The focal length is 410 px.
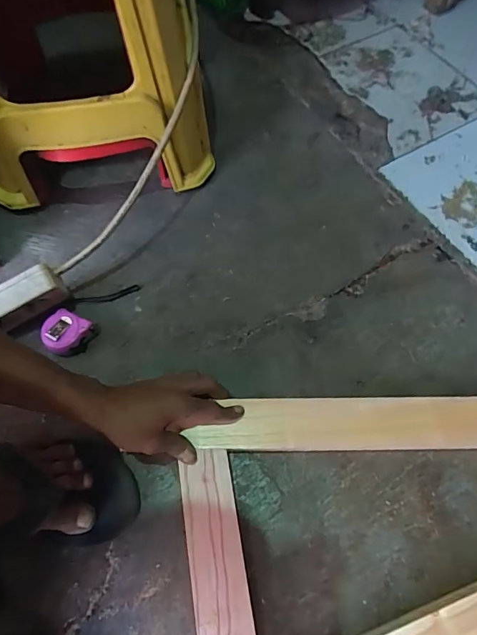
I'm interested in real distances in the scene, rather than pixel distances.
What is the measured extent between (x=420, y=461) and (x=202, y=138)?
1.802 feet

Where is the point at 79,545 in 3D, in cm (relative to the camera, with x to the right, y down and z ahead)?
(-17.6, 25.1, 45.7)

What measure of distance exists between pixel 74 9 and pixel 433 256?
0.741 metres

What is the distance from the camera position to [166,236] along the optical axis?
0.640m

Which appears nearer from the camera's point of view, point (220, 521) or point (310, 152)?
point (220, 521)

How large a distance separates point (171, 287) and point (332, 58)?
607 mm

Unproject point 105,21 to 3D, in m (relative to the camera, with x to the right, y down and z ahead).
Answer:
(-0.234, -0.523, 0.717)

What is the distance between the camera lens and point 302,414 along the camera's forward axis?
49.5 centimetres

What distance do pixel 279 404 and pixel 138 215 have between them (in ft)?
1.225

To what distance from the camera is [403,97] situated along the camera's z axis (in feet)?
2.523

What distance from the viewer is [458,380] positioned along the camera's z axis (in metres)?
0.543

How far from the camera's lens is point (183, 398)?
45.3 centimetres

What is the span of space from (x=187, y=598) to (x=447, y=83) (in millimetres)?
940

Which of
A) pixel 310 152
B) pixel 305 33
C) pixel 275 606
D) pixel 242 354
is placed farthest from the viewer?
pixel 305 33

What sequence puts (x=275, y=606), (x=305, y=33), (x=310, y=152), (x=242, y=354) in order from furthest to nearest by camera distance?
(x=305, y=33)
(x=310, y=152)
(x=242, y=354)
(x=275, y=606)

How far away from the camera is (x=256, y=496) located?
48.8 cm

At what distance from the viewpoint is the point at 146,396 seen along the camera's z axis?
0.435 m

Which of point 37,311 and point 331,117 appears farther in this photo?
point 331,117

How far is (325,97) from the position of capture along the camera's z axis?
30.60 inches

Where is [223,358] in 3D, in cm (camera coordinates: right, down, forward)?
(-2.1, 5.6, 56.3)

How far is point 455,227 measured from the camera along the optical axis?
25.05 inches

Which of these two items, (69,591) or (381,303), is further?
(381,303)

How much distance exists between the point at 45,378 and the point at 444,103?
0.816m
